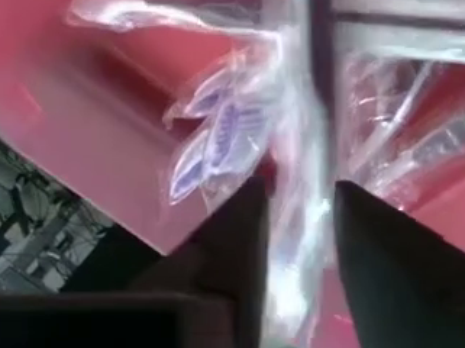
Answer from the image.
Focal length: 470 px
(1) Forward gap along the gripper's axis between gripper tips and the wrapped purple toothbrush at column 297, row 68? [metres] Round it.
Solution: The fingertips would draw level with the wrapped purple toothbrush at column 297, row 68 after a forward move of 0.02 m.
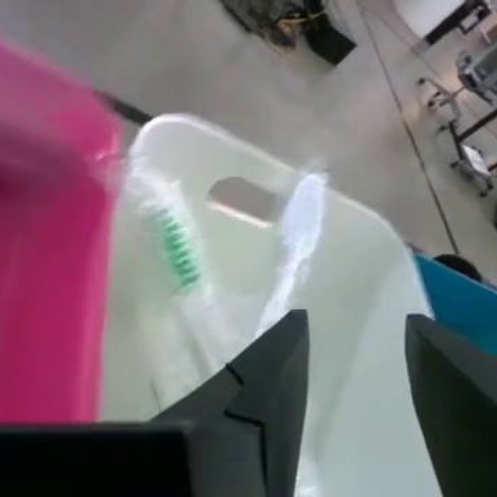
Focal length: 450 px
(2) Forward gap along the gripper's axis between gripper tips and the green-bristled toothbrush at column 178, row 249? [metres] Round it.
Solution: The fingertips would draw level with the green-bristled toothbrush at column 178, row 249 after a forward move of 0.03 m.
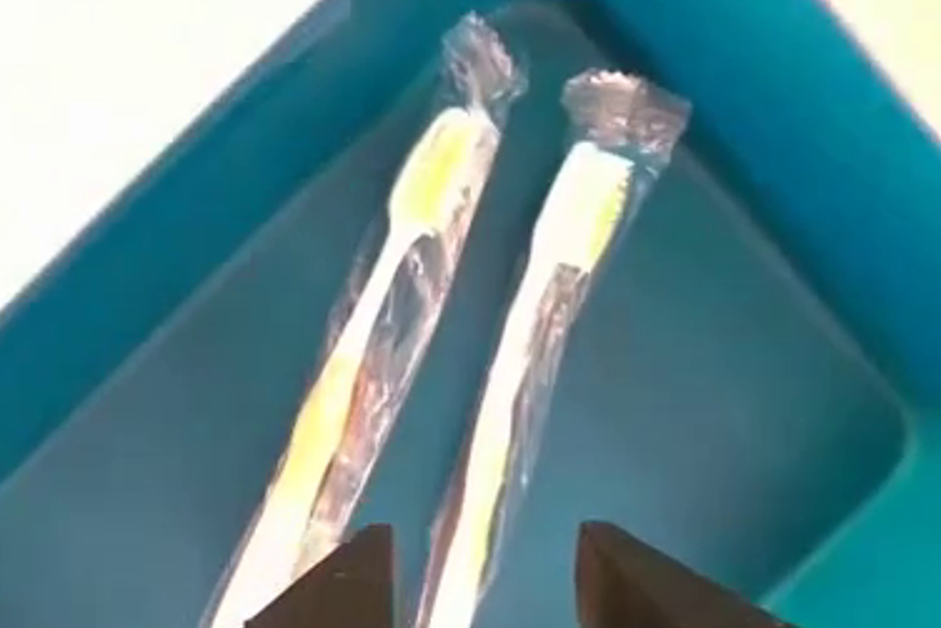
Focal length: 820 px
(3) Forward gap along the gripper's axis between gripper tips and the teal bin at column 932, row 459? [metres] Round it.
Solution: The fingertips would draw level with the teal bin at column 932, row 459 after a forward move of 0.11 m.
